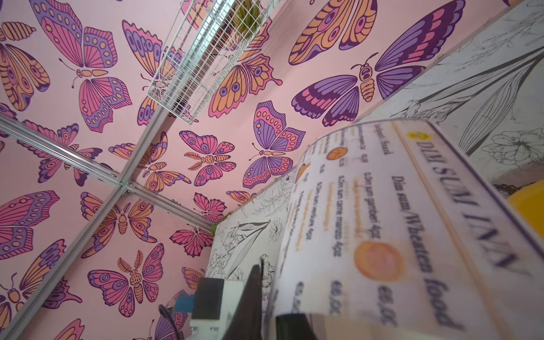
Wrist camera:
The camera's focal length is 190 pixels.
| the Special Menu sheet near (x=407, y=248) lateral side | right |
